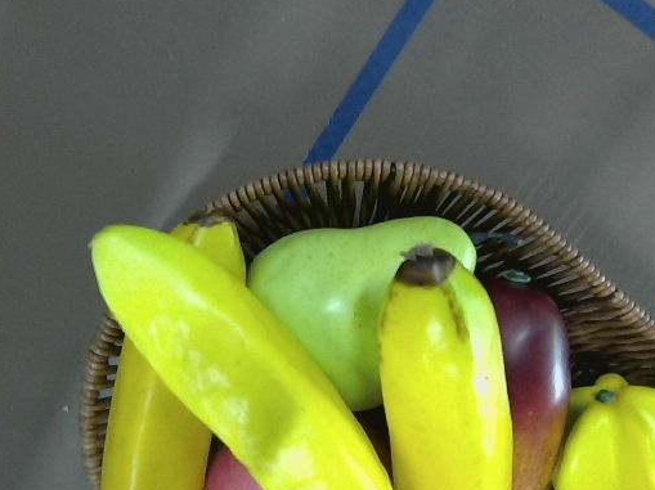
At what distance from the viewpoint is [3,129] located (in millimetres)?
255

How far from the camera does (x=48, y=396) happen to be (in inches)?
11.25

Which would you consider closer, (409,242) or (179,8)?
(409,242)

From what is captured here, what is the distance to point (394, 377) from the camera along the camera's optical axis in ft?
0.592

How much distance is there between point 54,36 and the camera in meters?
0.248

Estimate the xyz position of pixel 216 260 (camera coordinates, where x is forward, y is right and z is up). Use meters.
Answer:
(0.200, -0.037, -0.005)

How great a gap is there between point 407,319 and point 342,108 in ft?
0.395

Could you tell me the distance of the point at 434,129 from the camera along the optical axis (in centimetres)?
26.4

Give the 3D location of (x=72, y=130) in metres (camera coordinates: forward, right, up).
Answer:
(0.257, -0.110, 0.049)

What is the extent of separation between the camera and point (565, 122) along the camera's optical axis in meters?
0.266

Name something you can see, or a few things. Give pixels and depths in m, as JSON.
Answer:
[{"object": "yellow starfruit", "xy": [631, 475], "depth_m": 0.232}, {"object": "wicker basket", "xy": [335, 184], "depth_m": 0.228}, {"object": "green pear", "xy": [335, 293], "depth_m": 0.201}, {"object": "dark red fruit", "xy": [534, 385], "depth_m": 0.225}]

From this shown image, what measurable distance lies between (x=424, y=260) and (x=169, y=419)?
0.361 ft

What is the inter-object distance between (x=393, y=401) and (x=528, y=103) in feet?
0.496

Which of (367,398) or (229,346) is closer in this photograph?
(229,346)

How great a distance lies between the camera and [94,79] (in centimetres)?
25.2

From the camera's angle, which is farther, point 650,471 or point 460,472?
point 650,471

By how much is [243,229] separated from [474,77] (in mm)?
119

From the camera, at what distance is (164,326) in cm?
16.9
